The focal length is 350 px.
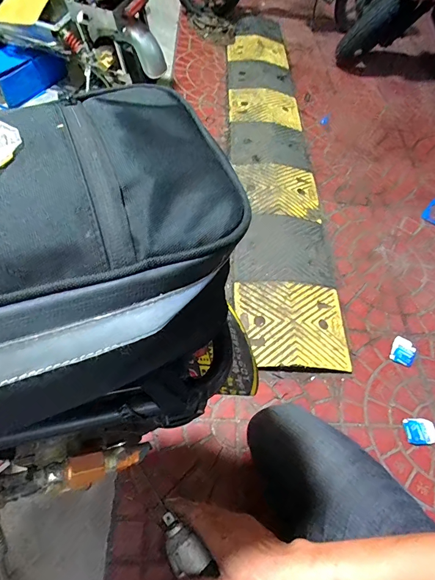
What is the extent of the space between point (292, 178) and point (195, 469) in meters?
0.955

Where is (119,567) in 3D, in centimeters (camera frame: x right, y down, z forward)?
(-17.8, 50.4, 63.2)

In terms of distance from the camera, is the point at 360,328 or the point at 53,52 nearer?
the point at 360,328

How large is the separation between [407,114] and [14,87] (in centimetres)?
156.0

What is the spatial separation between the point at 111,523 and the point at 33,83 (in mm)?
1517

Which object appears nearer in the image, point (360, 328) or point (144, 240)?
point (144, 240)

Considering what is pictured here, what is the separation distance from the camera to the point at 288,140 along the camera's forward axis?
1359 mm

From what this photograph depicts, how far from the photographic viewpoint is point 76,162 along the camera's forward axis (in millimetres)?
170

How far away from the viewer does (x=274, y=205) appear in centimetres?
112.6

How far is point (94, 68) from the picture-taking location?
1.287 metres

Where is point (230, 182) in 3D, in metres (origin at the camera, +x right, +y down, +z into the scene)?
(0.007, -0.061, 0.196)

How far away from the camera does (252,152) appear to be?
4.159 feet

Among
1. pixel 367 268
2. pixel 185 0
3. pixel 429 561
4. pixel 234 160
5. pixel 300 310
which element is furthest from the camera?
pixel 185 0

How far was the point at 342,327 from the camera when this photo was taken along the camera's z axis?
94.7 centimetres

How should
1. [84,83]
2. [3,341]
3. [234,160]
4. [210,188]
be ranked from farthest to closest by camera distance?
[84,83] → [234,160] → [210,188] → [3,341]

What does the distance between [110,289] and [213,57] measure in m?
1.874

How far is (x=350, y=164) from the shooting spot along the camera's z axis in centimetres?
136.5

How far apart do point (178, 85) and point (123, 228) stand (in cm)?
156.8

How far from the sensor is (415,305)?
1.041m

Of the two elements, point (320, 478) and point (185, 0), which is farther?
point (185, 0)

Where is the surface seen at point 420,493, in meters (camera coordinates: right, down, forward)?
(0.457, 0.458, 0.784)

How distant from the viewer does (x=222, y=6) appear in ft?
6.000

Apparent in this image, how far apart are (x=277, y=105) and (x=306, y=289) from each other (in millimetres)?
886
